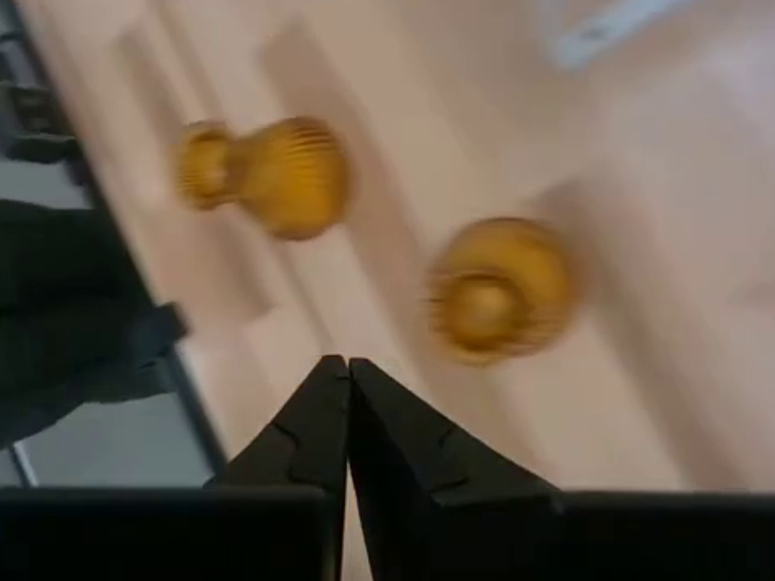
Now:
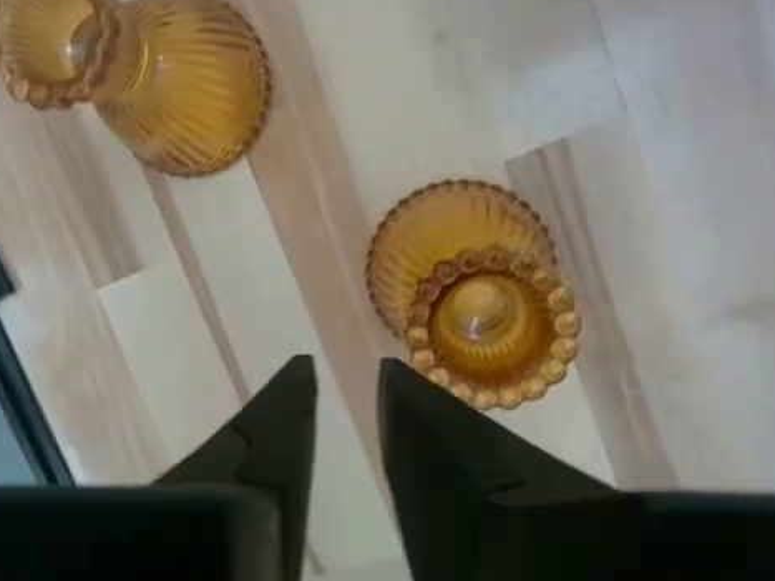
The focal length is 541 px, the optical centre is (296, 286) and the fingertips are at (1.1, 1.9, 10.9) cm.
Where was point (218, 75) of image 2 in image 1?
[312, 171]
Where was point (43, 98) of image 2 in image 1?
[205, 204]
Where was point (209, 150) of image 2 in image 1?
[313, 221]
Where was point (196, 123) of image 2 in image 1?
[302, 204]
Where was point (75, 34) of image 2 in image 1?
[221, 163]
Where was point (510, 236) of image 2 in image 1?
[530, 249]
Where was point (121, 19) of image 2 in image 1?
[248, 147]
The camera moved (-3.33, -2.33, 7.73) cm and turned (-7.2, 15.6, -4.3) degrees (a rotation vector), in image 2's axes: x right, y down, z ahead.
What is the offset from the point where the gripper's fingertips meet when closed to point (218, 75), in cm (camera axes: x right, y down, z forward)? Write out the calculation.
Same point in image 1: (312, 171)
Lens distortion: small
Without the rotation = (312, 171) rotated by (7.2, -15.6, 4.3) degrees = (172, 89)
Shift in x = 172 - 218 = -46 px
Pixels from centre = 172 - 296 = -124 px
Depth = (focal length × move right - pixels from centre × move ahead) / shift = (541 × (-3.33) - (-124) × 7.73) / (-46) = (-1801.53 - (-958.52)) / (-46) = -843.01 / (-46) = 18.3 cm
Right of the camera = (x - centre x) × depth / focal length = (218 - 296) × 18.3 / 541 = -2.6 cm
Down from the camera = (y - centre y) × depth / focal length = (75 - 286) × 18.3 / 541 = -7.1 cm
Offset = (right, down, depth) - fingertips = (-2.6, -7.1, 18.3) - (1.1, 1.9, 10.9) = (-3.7, -9.0, 7.4) cm
Between the fingers? no
